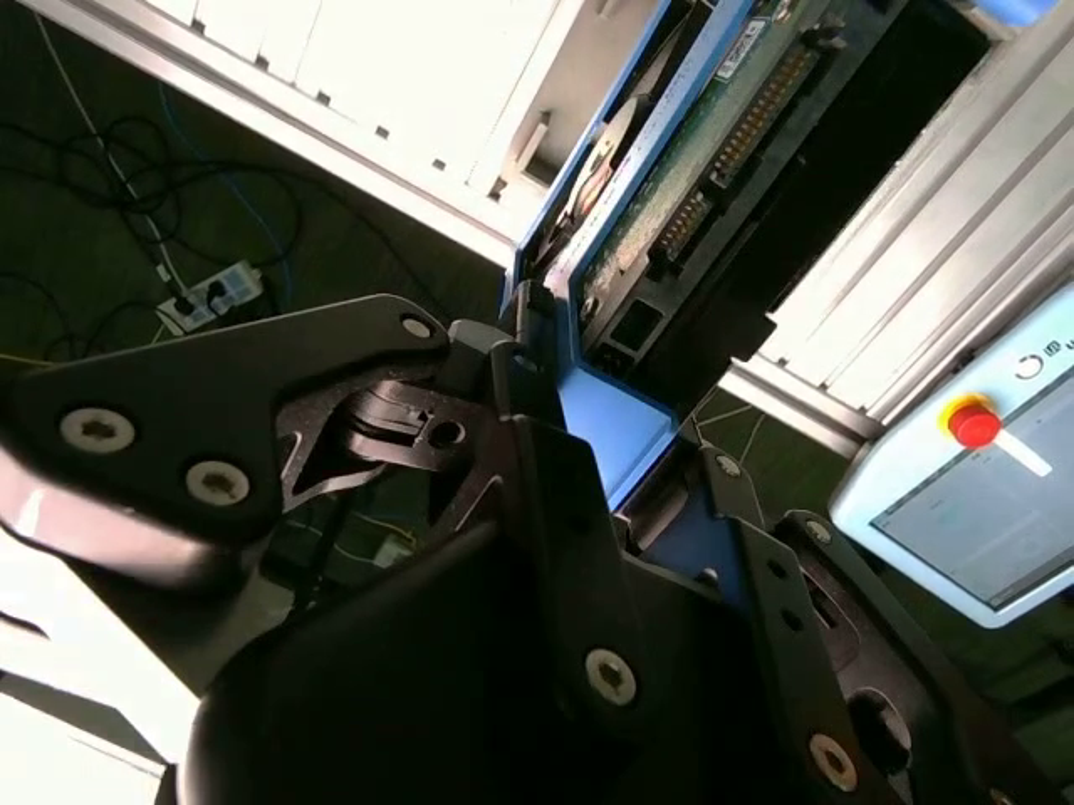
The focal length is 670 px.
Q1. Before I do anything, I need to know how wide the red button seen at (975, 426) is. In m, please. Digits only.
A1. 0.031

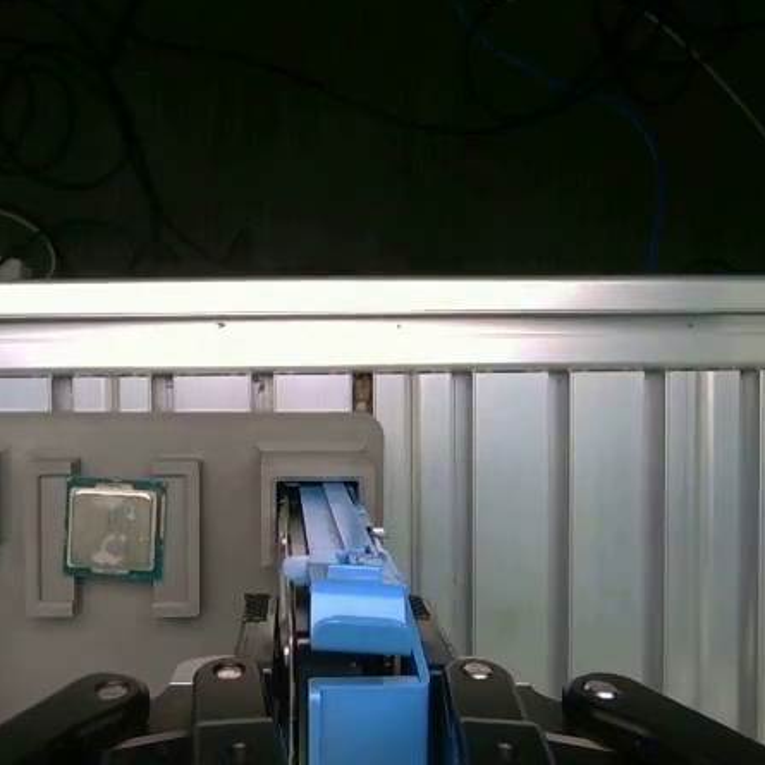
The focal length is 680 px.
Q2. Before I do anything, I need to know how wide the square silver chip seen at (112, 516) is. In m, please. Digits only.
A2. 0.033

